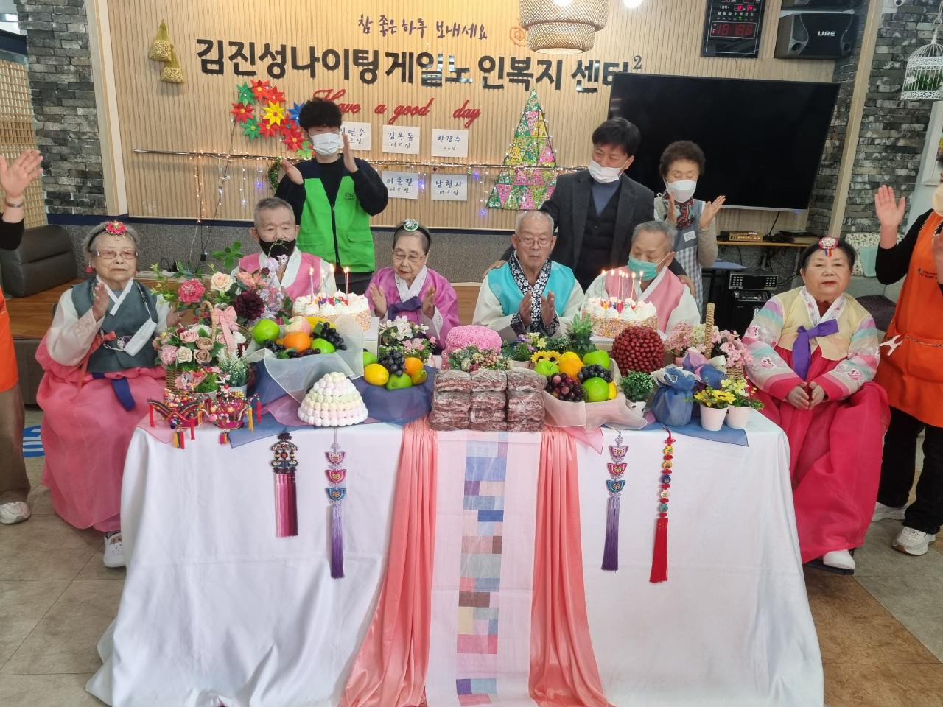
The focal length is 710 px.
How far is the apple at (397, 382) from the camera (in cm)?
208.0
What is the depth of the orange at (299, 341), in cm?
215.0
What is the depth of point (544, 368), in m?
2.079
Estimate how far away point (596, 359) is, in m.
2.110
